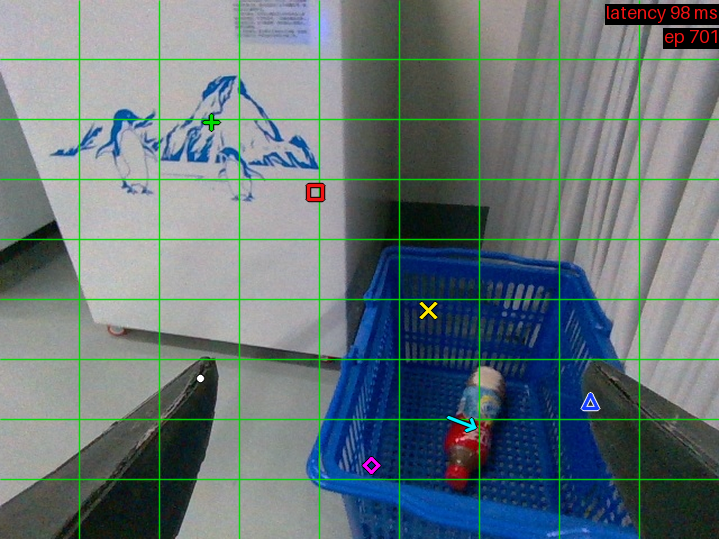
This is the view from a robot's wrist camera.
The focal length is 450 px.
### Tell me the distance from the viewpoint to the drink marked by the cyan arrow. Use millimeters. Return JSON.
{"result_mm": 640}

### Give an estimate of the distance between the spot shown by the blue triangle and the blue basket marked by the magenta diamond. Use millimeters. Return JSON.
{"result_mm": 583}

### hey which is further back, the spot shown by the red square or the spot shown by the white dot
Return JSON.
{"result": "spot shown by the red square"}

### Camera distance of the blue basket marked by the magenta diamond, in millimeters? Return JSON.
{"result_mm": 627}

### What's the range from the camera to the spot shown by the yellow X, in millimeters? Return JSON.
{"result_mm": 747}

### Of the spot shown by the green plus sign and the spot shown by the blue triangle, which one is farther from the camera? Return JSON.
{"result": "spot shown by the green plus sign"}

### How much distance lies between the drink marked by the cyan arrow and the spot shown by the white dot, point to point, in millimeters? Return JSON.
{"result_mm": 616}

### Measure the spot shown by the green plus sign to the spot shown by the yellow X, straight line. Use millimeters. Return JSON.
{"result_mm": 436}

